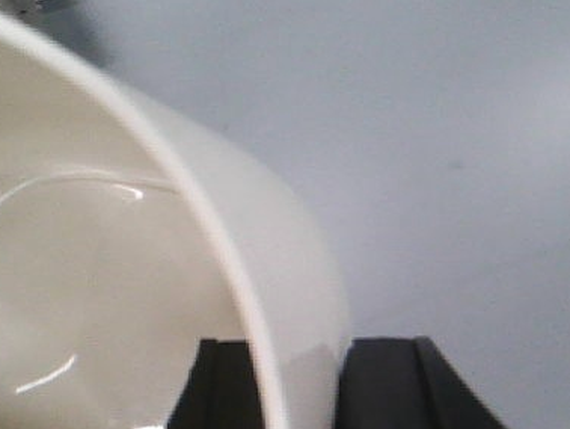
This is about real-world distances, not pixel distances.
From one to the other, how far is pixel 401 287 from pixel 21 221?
43.77 inches

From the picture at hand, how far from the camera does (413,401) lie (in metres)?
0.10

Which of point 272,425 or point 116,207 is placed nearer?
point 272,425

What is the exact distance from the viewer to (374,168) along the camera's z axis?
52.54 inches

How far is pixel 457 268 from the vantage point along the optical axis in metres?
1.25

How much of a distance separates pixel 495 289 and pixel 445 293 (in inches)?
3.25

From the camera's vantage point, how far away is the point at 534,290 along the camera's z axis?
122.6 centimetres

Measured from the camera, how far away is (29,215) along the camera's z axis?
7.05 inches

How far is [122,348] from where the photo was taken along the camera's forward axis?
0.18 m

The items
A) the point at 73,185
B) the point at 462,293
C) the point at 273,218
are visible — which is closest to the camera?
the point at 273,218

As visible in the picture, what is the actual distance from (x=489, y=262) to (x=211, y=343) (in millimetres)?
1193

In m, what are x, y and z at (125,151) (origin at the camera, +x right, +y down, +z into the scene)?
(-0.034, -0.014, 0.162)

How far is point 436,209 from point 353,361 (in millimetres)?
1202

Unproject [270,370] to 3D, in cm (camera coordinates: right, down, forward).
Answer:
(-0.2, 1.7, 8.2)

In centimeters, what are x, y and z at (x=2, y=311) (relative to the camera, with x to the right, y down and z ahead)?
(-6.6, 2.3, 18.0)

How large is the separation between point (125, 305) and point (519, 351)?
110.9cm

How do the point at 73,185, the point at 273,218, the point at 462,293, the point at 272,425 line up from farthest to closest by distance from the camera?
the point at 462,293 → the point at 73,185 → the point at 273,218 → the point at 272,425

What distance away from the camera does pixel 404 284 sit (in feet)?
4.11

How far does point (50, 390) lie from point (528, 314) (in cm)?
113.4

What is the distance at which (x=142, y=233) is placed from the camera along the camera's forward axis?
0.18 meters

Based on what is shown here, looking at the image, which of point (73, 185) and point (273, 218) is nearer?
point (273, 218)

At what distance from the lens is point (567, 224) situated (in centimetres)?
125.5
